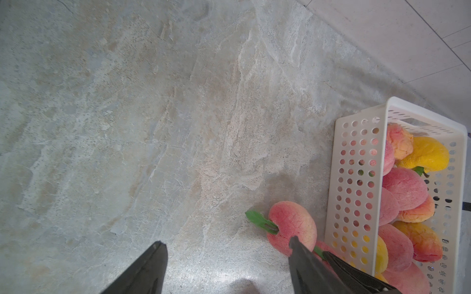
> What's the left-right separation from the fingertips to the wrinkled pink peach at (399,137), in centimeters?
right 29.6 centimeters
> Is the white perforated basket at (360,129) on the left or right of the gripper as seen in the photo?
right
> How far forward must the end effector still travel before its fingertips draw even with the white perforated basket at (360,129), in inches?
7.2 inches
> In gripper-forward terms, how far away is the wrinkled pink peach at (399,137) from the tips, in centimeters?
20.4 centimeters
